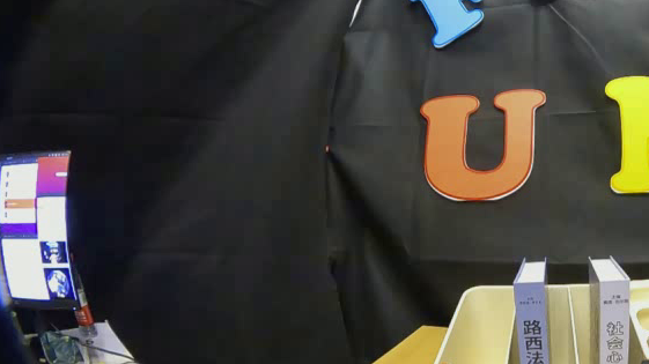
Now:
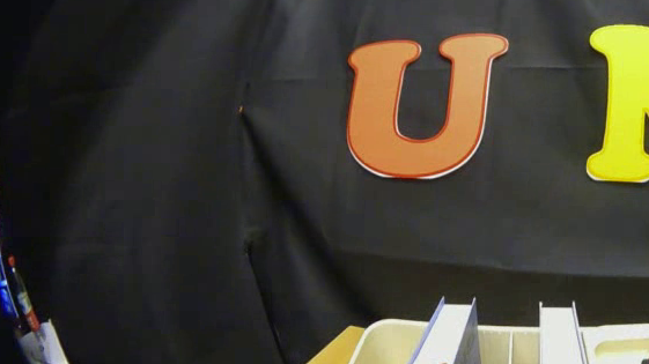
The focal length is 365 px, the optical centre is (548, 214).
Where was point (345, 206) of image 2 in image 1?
[424, 222]
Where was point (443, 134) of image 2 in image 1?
[502, 166]
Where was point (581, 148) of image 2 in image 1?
[605, 170]
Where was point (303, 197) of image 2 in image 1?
[386, 216]
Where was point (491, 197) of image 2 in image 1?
[541, 209]
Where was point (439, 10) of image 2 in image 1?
[489, 70]
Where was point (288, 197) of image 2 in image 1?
[372, 217]
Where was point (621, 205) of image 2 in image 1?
[638, 209]
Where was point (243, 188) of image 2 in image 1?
[329, 211]
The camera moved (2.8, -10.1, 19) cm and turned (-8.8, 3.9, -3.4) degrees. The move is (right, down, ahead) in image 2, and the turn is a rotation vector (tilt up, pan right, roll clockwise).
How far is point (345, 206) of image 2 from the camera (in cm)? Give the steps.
Match in image 1: (424, 222)
Lens distortion: too large to triangulate
Estimated depth ≈ 57.8 cm
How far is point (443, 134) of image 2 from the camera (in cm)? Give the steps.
Match in image 1: (502, 166)
Lens distortion: too large to triangulate
Estimated depth ≈ 56.8 cm
